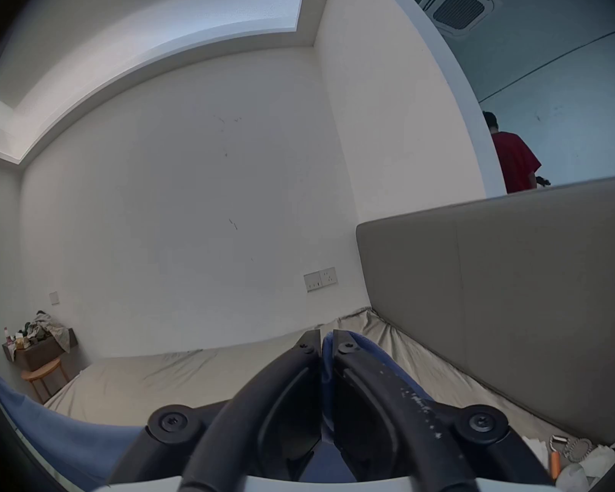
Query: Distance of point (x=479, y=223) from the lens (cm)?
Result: 35.0 cm
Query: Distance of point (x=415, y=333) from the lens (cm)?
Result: 71.3 cm
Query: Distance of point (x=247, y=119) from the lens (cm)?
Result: 110.5 cm
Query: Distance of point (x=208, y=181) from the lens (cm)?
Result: 109.2 cm
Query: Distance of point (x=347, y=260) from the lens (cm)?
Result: 118.9 cm
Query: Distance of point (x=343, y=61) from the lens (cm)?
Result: 83.0 cm
